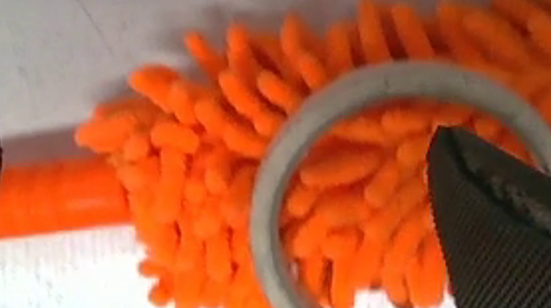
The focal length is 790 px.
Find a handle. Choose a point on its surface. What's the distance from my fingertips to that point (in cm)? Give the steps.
Where the fingertips would meet: pixel (212, 140), depth ~ 14.9 cm
Handle: pixel (54, 199), depth ~ 25.0 cm
Forward = object depth - fingertip depth = 25.0 - 14.9 = 10.1 cm
Right of the fingertips ~ -5.1 cm
Down from the fingertips ~ 3.1 cm
Total distance = sqrt(forward**2 + right**2 + down**2) = sqrt(10.1**2 + (-5.1)**2 + 3.1**2) = 11.7 cm
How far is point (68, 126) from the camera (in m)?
0.28
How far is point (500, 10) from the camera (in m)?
0.24
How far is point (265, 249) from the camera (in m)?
0.22
